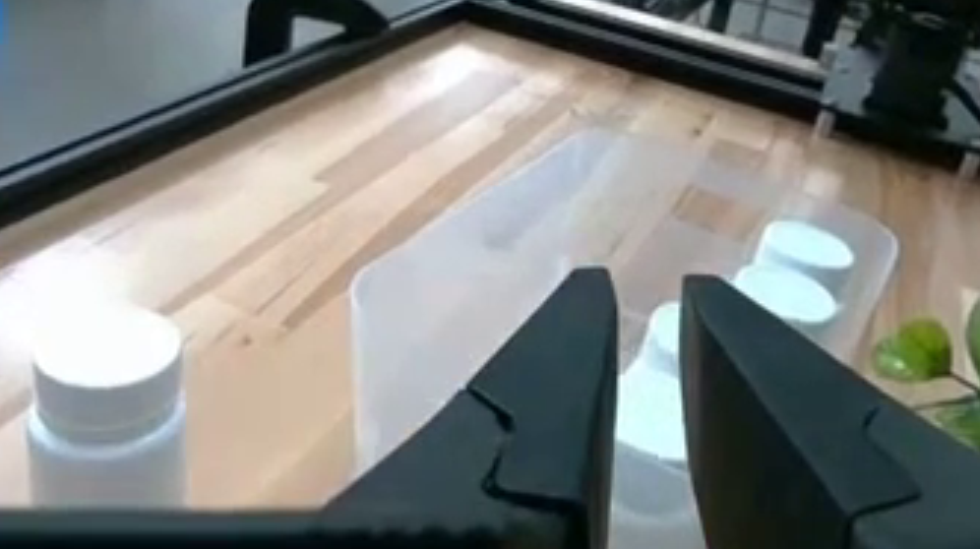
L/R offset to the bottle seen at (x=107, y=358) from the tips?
My estimate is 12.9 cm left.
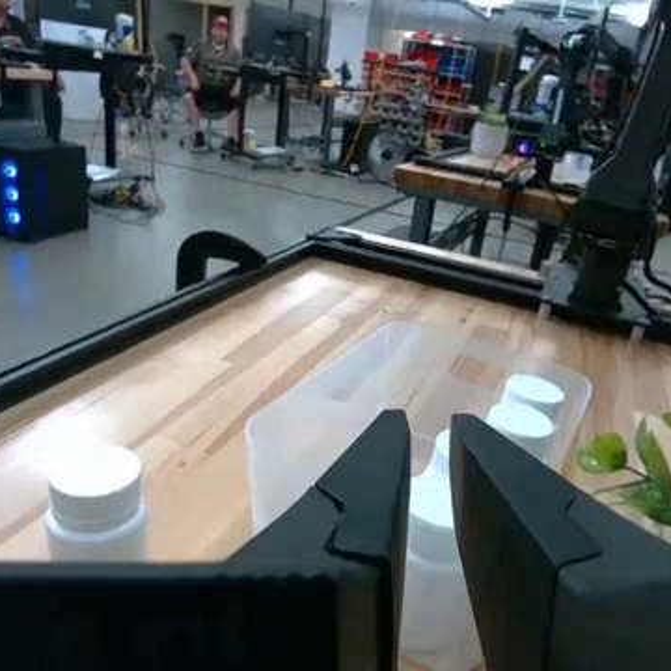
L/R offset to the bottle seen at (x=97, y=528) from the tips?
My estimate is 12.5 cm left.
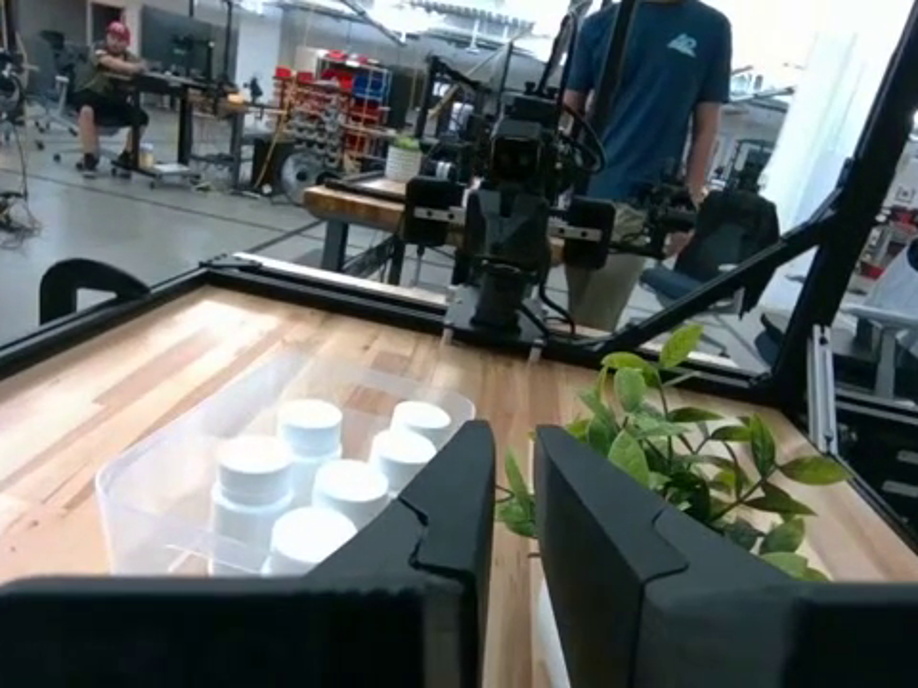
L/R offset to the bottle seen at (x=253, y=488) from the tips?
My estimate is 11.3 cm left.
